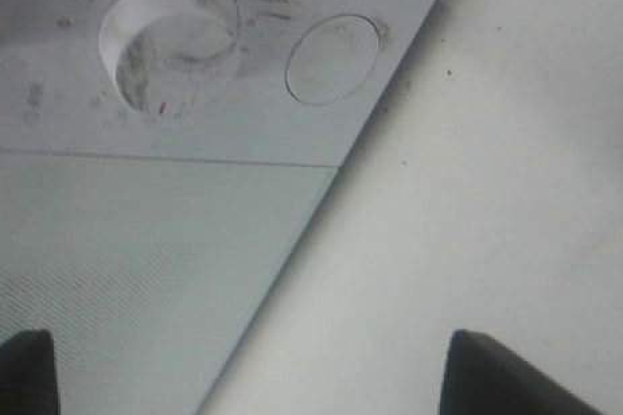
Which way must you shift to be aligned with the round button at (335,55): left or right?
right
